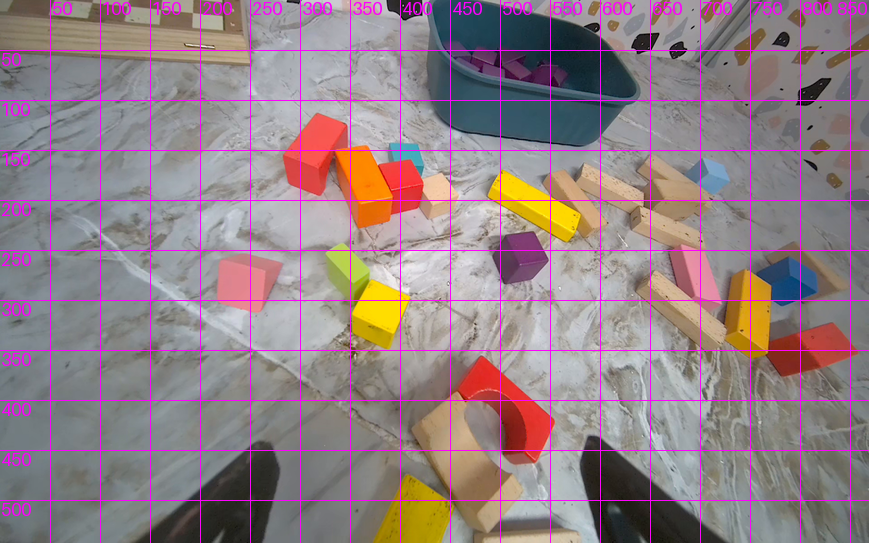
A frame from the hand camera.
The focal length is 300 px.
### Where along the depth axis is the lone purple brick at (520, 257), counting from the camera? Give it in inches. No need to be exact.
9

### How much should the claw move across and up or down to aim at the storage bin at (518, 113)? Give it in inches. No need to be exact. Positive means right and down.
(4, -4)

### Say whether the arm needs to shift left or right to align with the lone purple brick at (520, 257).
right

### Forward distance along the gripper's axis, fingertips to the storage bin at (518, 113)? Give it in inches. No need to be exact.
12

